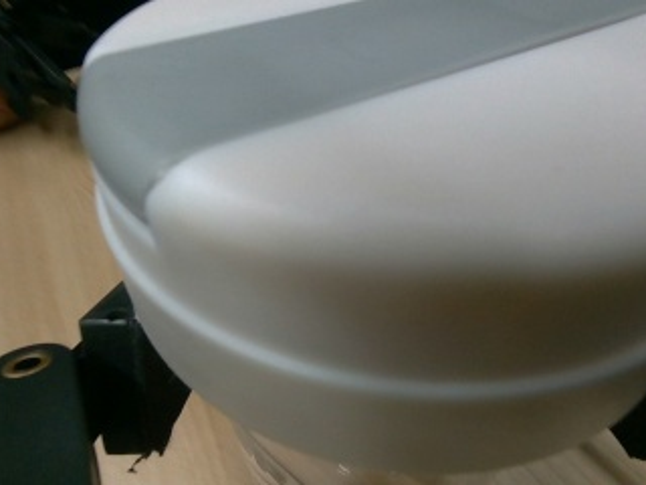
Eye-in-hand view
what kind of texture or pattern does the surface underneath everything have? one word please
woodgrain

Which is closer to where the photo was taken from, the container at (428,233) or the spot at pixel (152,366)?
the container at (428,233)

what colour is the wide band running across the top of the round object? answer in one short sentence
the band is grey.

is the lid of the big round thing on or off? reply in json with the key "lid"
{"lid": "on"}

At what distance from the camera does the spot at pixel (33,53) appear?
about 28.3 centimeters

